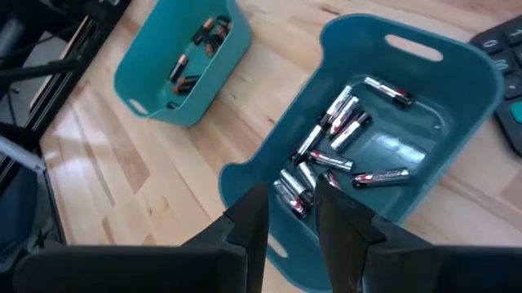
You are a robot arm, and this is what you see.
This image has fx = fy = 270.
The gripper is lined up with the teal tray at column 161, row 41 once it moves 175 mm to the left and 71 mm up.
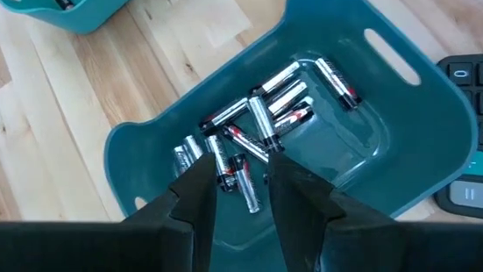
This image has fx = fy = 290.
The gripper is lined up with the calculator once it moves 161 mm to the right and 63 mm down.
